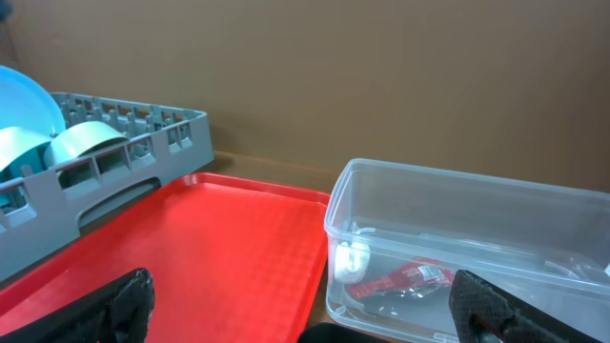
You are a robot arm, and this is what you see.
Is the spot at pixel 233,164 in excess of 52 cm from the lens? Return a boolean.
true
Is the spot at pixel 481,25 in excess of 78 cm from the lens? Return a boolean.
false
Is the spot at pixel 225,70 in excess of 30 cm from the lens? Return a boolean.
true
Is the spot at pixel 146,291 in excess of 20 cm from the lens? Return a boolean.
false
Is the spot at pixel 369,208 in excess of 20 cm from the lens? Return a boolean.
true
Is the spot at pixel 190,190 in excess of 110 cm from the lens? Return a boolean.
false
